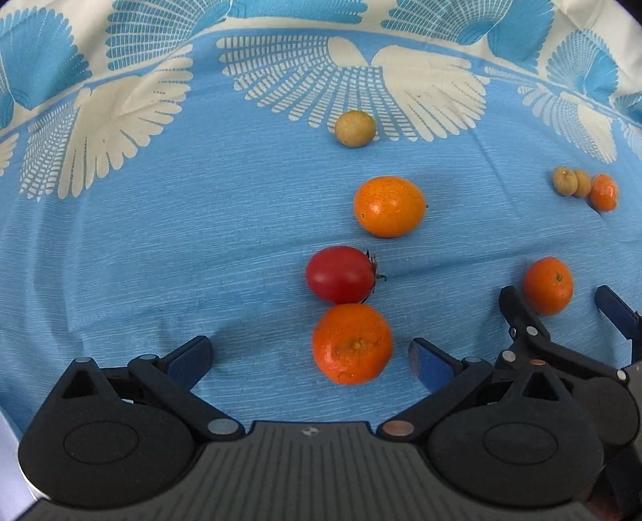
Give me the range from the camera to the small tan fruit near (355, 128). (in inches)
Approximately 7.1 in.
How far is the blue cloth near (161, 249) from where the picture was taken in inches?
It's 6.4 in away.
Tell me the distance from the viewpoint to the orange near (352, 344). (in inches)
Its depth is about 4.8 in.
